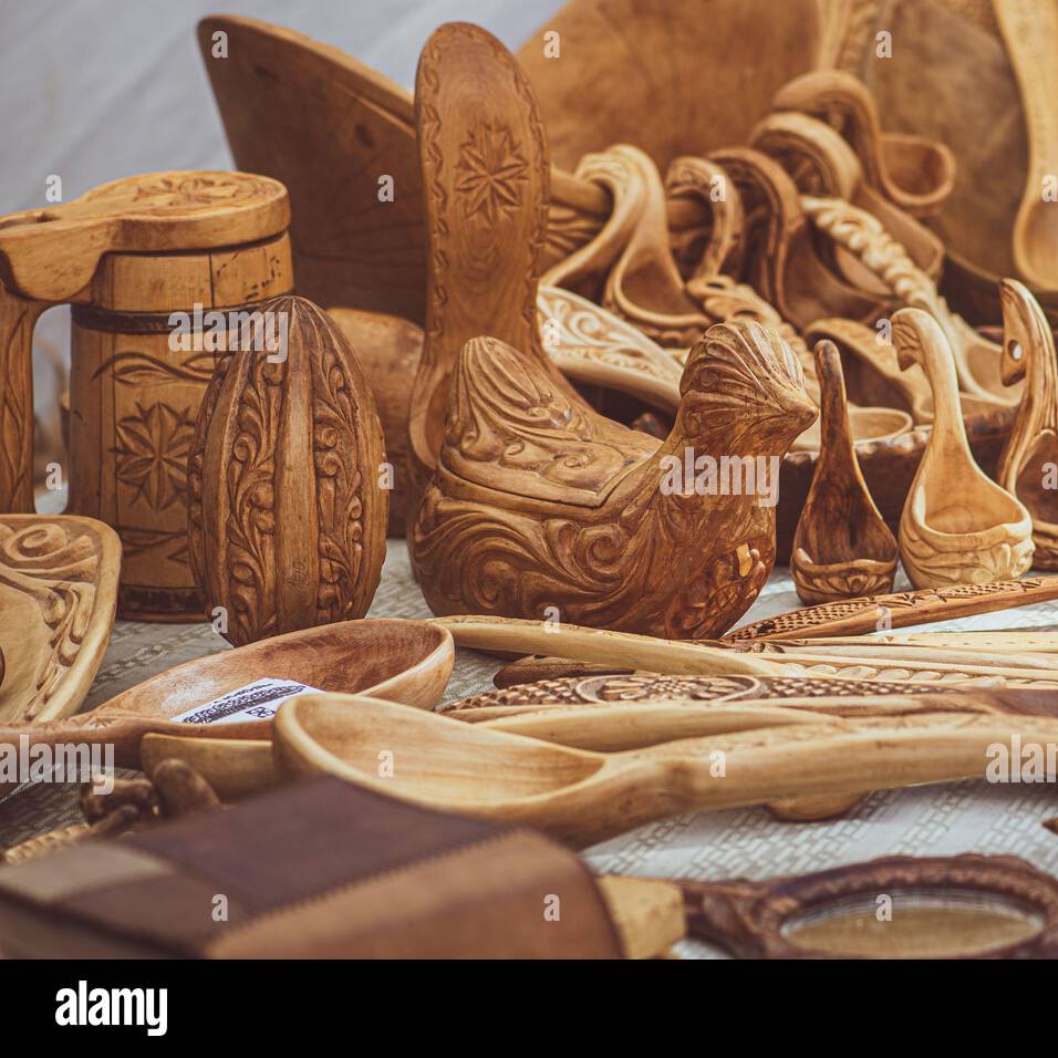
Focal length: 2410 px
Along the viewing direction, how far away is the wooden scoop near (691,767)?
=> Its depth is about 28.7 inches.
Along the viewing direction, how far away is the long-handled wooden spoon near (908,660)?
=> Its depth is about 33.6 inches.
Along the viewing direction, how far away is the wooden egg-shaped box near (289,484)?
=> Its depth is about 34.1 inches.
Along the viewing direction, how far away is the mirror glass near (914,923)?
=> Its depth is about 27.8 inches.
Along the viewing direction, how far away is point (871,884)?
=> Its depth is about 28.2 inches.
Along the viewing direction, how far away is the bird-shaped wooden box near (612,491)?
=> Its depth is about 35.1 inches.
